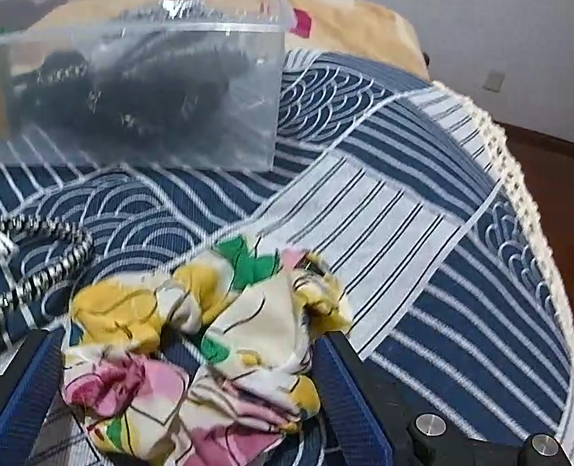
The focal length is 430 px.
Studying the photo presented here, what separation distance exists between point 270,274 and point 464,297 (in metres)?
0.07

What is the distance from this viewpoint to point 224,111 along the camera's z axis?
0.570 feet

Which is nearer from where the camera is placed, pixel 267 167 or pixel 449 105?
pixel 267 167

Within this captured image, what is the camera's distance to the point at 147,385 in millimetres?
99

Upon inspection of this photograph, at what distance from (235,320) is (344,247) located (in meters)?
0.06

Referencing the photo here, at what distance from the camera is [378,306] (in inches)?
5.64

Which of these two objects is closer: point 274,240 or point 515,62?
point 274,240

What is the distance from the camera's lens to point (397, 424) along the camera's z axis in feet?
0.25

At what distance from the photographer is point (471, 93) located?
5.281 ft

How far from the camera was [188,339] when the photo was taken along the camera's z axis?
129mm

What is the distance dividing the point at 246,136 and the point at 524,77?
71.69 inches

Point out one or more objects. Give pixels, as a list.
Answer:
- floral scrunchie (204, 356)

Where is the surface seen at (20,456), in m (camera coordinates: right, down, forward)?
(-0.051, 0.047, 0.066)

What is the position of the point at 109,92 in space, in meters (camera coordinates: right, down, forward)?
(-0.073, -0.060, 0.163)

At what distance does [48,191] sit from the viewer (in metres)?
0.17

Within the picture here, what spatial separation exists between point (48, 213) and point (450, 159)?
189 millimetres

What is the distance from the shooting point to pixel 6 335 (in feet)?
0.39

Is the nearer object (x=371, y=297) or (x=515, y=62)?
(x=371, y=297)
